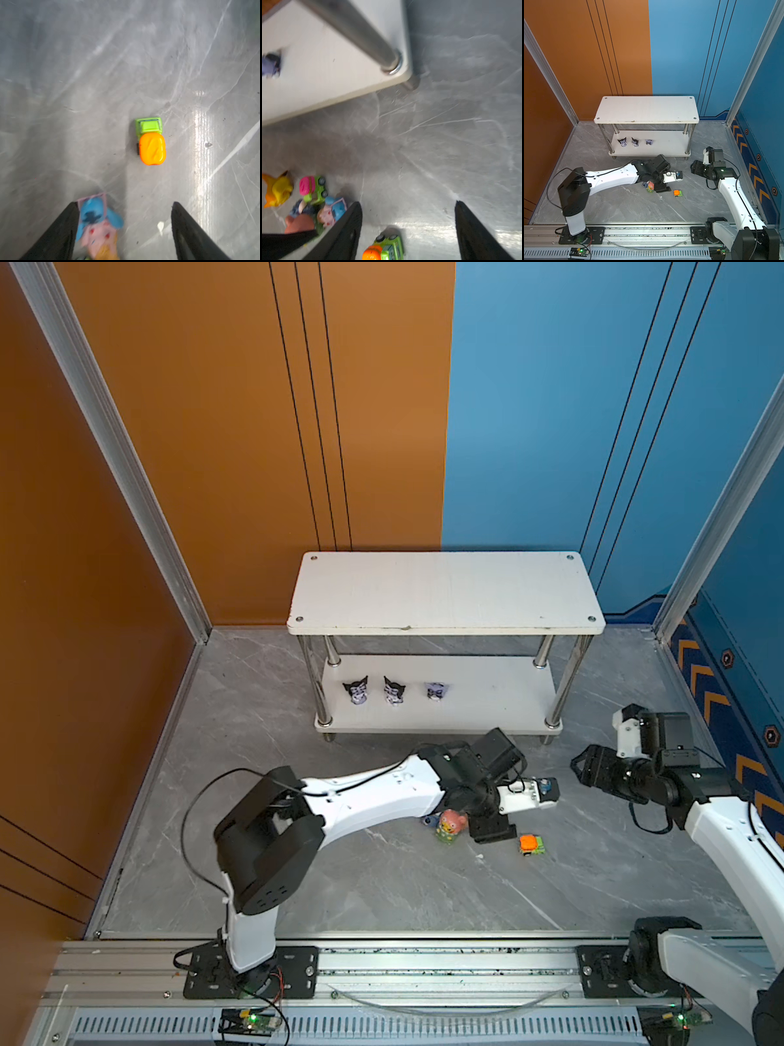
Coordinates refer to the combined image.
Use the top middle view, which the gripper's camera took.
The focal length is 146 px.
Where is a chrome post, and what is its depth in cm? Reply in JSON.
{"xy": [357, 31], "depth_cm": 11.2}
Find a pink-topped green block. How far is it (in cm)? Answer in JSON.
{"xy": [312, 189], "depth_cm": 26.3}
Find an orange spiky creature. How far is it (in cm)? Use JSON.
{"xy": [276, 189], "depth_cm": 28.5}
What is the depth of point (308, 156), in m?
0.31
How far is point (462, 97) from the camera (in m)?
0.20
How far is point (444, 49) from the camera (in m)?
0.22
